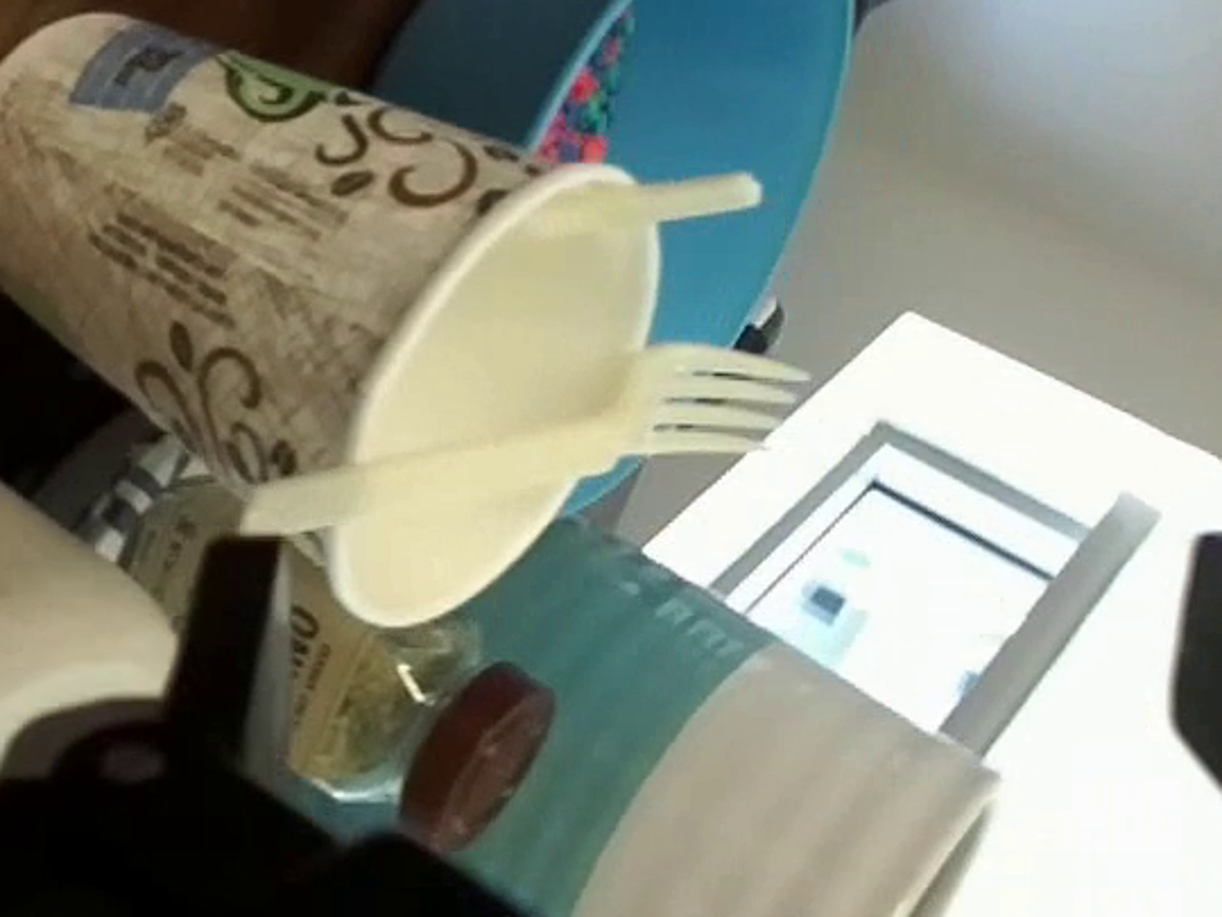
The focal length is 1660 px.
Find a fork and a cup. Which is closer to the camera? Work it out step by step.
Fork: pixel (698, 404), depth: about 34.7 cm
Cup: pixel (265, 241), depth: about 27.0 cm
Compare the depths: 27.0 < 34.7
Closer: cup
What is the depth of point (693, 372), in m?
0.332
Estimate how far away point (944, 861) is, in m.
0.422
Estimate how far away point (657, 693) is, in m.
0.453
